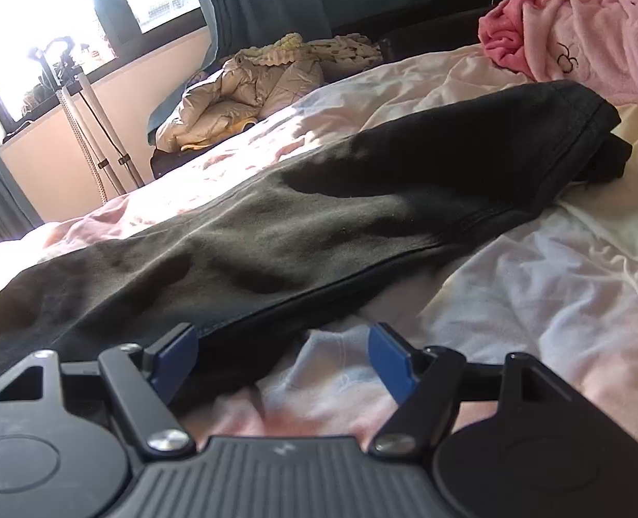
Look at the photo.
Depth of the point at (369, 187) from the viewer?
=> Looks like 35.9 centimeters.
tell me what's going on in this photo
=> a black gripper with blue pads is in front of a dark pair of pants laid out on a pastel bedspread, with a jacket, curtains and a sunny window behind.
Camera-wise, the point at (590, 113) or the point at (101, 44), which is closer?
=> Looks like the point at (590, 113).
Compute the depth of the point at (312, 190) in camera coordinates.
=> I'd say 37.2 centimeters.
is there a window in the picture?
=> yes, there's a bright window at the upper left.
what is distance of the point at (26, 114) to the camera
=> I'd say 146.7 centimeters.
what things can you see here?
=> dark pants, bed, puffy jacket, pink fabric, curtains, window, metal stand, gripper
